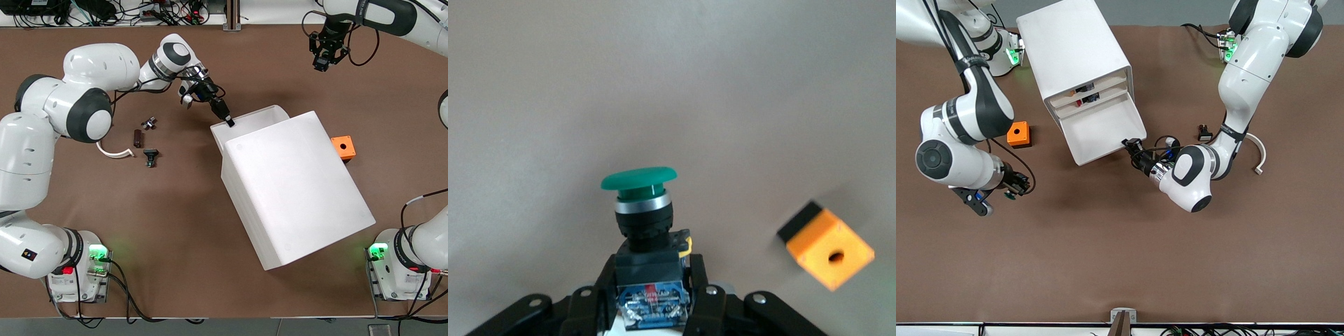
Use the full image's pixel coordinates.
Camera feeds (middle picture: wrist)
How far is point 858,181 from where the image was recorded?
38.1 centimetres

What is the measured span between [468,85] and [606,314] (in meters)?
0.314

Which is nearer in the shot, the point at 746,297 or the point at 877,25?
the point at 746,297

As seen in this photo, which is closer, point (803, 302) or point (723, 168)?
point (723, 168)

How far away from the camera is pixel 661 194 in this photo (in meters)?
0.139

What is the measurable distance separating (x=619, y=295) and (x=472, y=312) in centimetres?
41.7

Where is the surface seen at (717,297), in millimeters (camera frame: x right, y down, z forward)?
(18, 53, 110)

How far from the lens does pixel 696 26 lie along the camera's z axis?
0.299 metres

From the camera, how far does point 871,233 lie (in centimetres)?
41.4

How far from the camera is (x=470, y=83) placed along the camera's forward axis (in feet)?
0.991

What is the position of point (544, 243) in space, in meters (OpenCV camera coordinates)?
(-0.181, 0.104, 0.377)

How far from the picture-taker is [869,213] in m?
0.401

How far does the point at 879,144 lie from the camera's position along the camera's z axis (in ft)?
1.193

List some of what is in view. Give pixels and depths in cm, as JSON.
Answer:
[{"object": "button", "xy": [644, 204], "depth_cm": 13.4}]

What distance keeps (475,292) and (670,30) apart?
17.80 inches

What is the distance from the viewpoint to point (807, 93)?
0.333 meters

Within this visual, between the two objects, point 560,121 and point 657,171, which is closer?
point 657,171

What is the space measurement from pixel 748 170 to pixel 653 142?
132 mm
